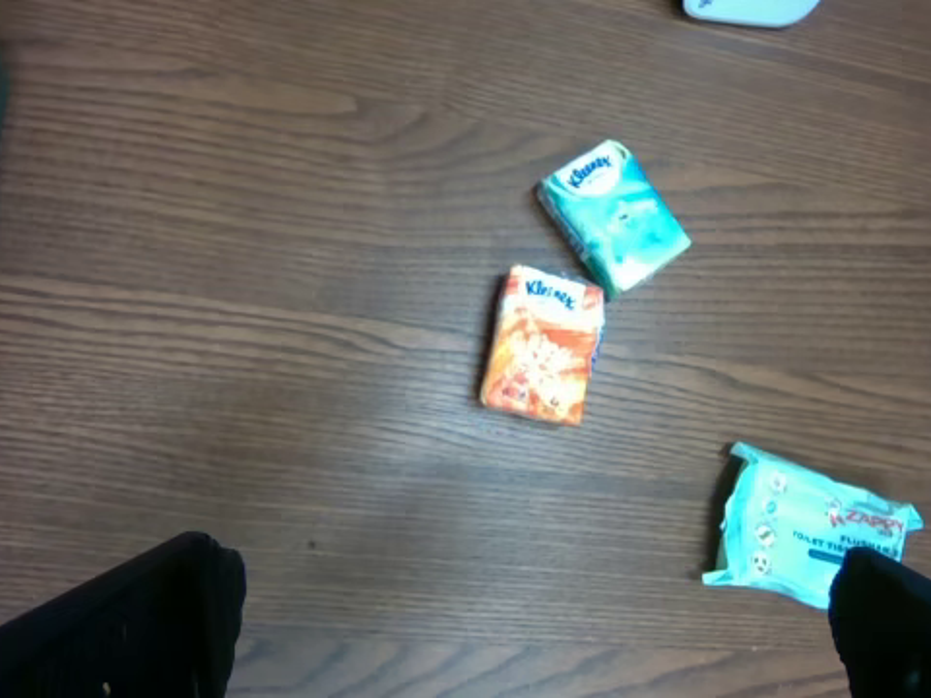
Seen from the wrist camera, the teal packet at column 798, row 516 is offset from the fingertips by one hundred forty-six millimetres right.
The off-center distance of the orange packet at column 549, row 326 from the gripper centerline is nine millimetres right.
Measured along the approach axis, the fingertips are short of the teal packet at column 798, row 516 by one hundred ninety-nine millimetres.
